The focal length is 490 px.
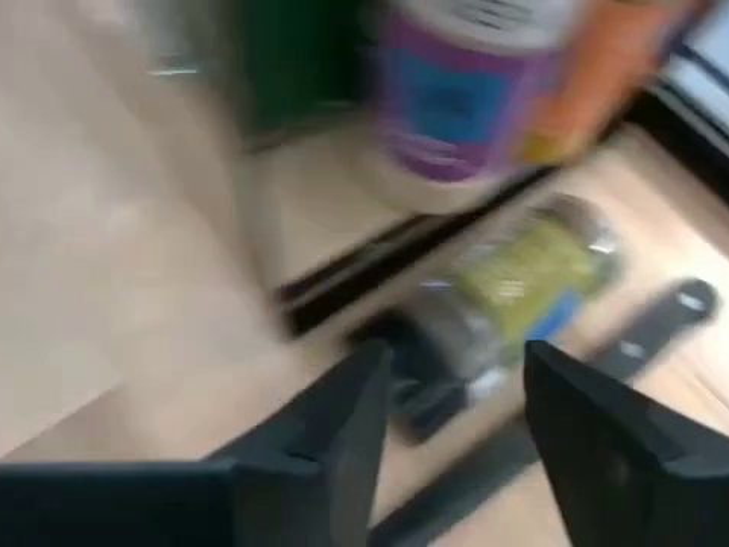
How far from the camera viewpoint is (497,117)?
4.99 inches

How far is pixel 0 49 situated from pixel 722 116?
0.364 metres

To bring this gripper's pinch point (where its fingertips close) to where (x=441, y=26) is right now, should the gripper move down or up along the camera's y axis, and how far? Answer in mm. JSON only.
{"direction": "up", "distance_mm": 73}

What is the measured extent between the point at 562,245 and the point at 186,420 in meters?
0.149

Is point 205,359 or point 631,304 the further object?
point 631,304

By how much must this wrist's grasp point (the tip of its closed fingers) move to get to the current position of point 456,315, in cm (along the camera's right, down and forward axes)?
(1.0, -0.5, 5.6)

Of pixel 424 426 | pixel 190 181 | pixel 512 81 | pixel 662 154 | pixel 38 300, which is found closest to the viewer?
pixel 512 81

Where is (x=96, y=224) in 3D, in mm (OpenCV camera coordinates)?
(-109, -20, 212)

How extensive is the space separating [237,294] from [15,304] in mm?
79

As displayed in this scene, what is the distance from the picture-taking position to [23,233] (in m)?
0.208

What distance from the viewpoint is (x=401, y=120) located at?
0.449 ft

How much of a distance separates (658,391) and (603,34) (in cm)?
14.4

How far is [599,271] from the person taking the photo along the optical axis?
0.182 metres

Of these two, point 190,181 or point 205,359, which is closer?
point 205,359

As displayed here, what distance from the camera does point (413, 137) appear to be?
138 millimetres

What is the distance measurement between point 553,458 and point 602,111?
12.7 centimetres

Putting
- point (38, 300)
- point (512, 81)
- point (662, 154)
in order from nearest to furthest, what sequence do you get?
1. point (512, 81)
2. point (38, 300)
3. point (662, 154)

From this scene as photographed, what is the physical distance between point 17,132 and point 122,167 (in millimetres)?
48

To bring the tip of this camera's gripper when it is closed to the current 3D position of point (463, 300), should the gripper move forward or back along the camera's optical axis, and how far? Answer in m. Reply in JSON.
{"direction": "forward", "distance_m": 0.058}

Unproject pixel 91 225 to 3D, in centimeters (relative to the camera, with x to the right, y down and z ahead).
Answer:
(-11.0, -1.9, 21.1)

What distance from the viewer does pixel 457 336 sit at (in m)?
0.162

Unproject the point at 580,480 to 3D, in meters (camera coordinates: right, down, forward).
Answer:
(0.034, 0.033, 0.075)

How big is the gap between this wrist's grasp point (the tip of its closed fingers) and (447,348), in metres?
0.056

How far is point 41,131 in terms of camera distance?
230 mm

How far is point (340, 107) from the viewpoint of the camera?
15.6 centimetres

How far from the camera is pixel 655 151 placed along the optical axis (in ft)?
0.828

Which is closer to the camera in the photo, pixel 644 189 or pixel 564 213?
pixel 564 213
